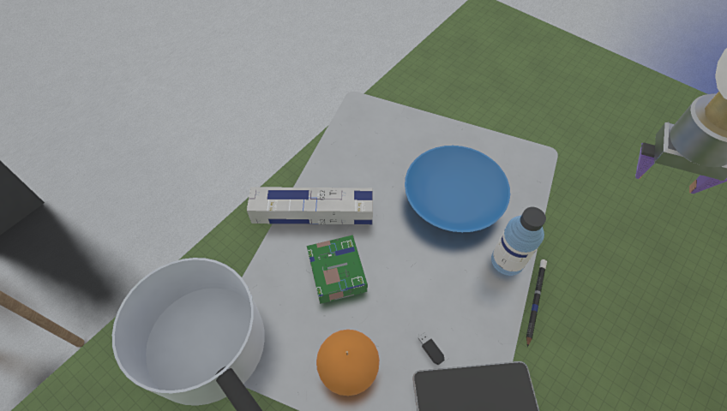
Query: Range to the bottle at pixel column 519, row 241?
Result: 25.2 inches
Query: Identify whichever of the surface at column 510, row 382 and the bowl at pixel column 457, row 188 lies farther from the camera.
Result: the bowl at pixel column 457, row 188
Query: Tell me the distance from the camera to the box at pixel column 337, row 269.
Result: 27.2 inches
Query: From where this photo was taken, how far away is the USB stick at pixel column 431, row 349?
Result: 25.6 inches
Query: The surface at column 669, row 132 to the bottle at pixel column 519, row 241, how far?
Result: 8.9 inches
